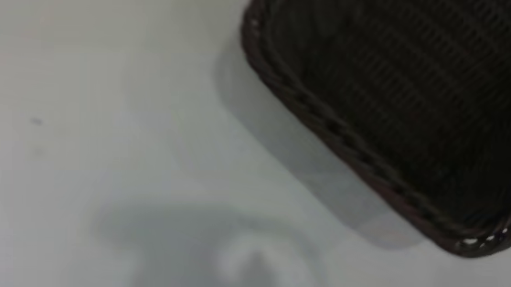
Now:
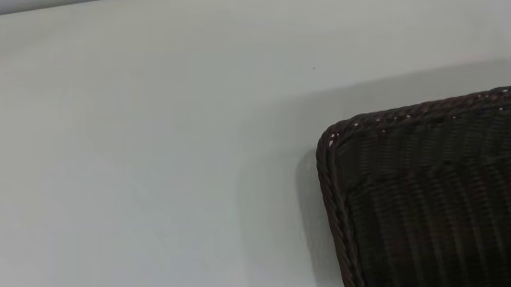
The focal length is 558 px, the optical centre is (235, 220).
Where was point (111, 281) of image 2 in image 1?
[45, 35]
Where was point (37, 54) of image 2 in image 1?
out of view
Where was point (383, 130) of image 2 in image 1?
out of view
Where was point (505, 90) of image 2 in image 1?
out of view
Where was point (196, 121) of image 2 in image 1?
out of view
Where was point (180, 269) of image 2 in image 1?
[149, 28]
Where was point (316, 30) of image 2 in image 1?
out of view
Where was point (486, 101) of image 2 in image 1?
out of view
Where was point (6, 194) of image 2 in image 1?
out of view
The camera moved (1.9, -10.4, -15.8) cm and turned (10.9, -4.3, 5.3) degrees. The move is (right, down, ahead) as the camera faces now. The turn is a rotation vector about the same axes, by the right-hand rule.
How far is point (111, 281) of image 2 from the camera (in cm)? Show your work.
In image 1: (45, 35)
Lens distortion: small
Corrected for the turn = (45, 35) rotated by (-10.9, 4.3, -5.3) degrees = (87, 165)
Parallax in y = 165 - 281 = -116 px
Pixels from centre = 165 - 220 = -55 px
Depth = (focal length * move down - pixels from centre * move ahead) / parallax = (558 * (-10.4) - (-55) * (-15.8)) / (-116) = (-5803.2 - 869) / (-116) = -6672.2 / (-116) = 57.5 cm
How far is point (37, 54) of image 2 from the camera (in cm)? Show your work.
In image 1: out of view, so can't triangulate
Estimated depth ~ 63.4 cm
